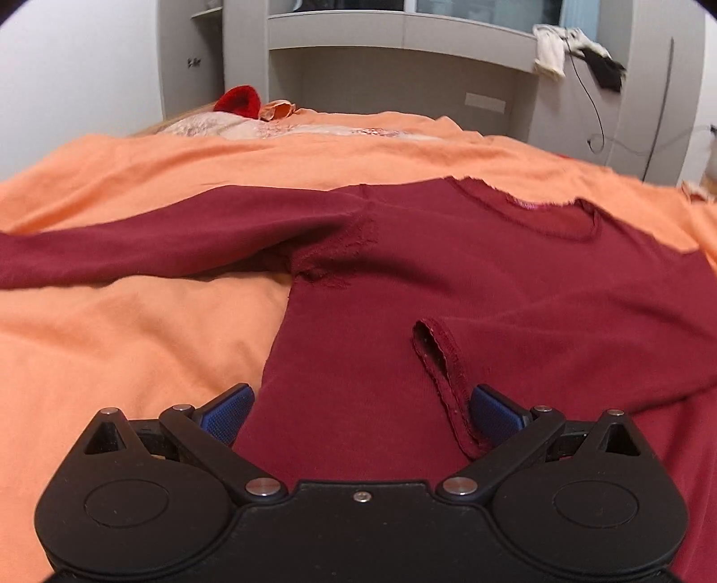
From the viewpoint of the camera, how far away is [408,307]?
0.662 ft

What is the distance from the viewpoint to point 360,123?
0.935 metres

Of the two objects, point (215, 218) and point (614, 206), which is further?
point (614, 206)

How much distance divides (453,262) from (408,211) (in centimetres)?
6.5

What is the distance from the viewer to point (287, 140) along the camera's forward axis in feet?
1.390

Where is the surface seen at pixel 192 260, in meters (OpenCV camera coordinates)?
(-0.116, -0.034, 0.204)

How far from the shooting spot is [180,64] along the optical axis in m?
1.294

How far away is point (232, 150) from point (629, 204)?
606 mm

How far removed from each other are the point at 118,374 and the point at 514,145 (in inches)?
46.34

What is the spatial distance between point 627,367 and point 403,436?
153 millimetres

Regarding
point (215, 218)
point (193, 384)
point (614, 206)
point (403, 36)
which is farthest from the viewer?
point (403, 36)

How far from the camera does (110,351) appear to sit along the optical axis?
148 millimetres

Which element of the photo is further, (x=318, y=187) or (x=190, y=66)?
(x=190, y=66)

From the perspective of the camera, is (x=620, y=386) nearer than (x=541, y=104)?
Yes

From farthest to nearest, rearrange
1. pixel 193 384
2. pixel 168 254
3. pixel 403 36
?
1. pixel 403 36
2. pixel 168 254
3. pixel 193 384

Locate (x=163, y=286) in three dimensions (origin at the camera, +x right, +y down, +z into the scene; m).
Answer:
(-0.127, -0.015, 0.184)

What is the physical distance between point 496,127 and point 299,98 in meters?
1.290

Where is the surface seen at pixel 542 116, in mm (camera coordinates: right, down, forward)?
(873, -947, 1267)

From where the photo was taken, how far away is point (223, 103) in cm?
90.9

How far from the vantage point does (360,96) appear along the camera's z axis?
1.870 metres

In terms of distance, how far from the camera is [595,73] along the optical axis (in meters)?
1.006

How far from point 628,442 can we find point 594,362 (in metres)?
0.118

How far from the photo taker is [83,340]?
14.8cm
